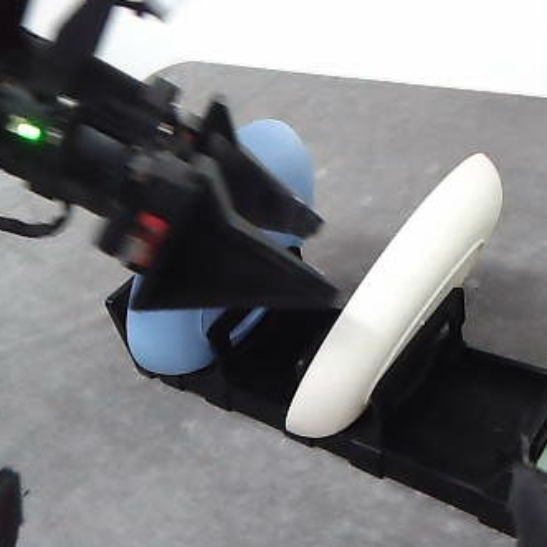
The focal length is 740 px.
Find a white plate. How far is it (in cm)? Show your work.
Pixel: (430, 255)
Opposite edges: (294, 432), (496, 170)
Size in the image = sqrt((496 - 294)^2 + (432 - 170)^2) = 331 px
True size: about 17.4 cm
Distance from the camera = focal length * true size / size in the image = 740 * 17.4 / 331 = 38.9 cm
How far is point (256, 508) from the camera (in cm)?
48.6
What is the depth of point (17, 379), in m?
0.65
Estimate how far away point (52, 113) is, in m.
0.31
